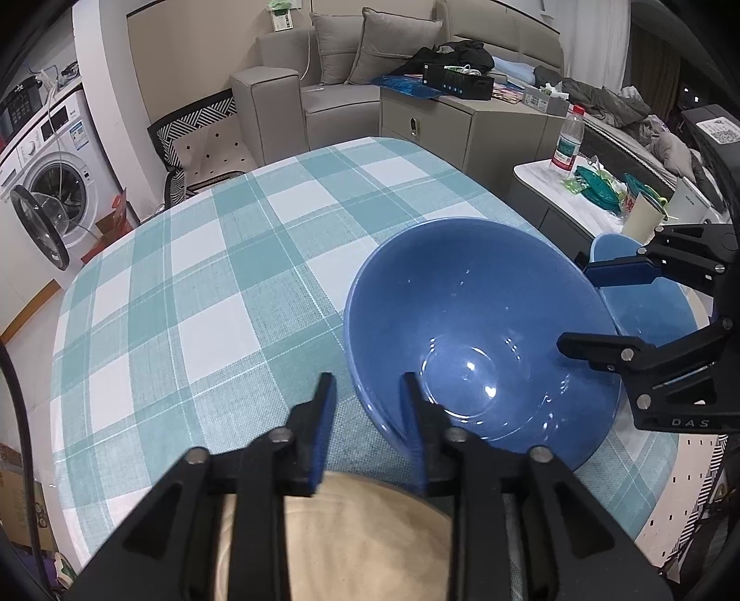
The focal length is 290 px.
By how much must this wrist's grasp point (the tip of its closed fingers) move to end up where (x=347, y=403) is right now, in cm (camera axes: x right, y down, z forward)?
(-1.5, 3.7, 7.4)

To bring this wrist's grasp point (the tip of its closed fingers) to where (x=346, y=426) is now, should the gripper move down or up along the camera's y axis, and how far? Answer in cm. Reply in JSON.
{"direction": "down", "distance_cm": 5.2}

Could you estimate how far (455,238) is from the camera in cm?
17.9

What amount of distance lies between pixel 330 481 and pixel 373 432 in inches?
2.27

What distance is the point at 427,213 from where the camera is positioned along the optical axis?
1.085ft

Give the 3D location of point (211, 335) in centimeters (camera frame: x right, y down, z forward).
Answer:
(-14.6, 2.6, 23.6)

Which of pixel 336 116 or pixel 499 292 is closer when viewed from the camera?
pixel 499 292

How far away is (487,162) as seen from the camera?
0.65 metres

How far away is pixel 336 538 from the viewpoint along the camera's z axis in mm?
137

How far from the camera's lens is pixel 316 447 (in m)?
0.07

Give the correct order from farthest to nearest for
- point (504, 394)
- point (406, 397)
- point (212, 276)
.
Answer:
point (212, 276), point (504, 394), point (406, 397)

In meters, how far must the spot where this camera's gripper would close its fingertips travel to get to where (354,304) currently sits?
0.04

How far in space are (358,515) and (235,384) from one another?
140mm

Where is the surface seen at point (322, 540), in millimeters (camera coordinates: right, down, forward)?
(-29, 151, 136)

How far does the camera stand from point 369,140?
46.0cm

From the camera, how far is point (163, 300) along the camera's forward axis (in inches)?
10.21

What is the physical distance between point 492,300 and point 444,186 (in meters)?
0.24

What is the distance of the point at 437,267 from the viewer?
18.4 centimetres

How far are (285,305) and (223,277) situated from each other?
0.289ft

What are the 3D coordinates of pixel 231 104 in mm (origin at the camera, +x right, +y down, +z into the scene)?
(-791, -1173, 1184)

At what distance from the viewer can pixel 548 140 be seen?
2.252 ft

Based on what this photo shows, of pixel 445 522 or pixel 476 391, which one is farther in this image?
pixel 476 391

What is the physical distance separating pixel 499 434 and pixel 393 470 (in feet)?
0.25

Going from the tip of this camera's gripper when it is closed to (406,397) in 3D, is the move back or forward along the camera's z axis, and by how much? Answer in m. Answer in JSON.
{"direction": "back", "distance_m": 0.029}

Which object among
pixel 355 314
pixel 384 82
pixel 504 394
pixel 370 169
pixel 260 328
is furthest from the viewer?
pixel 384 82

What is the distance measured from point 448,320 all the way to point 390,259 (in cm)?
6.7
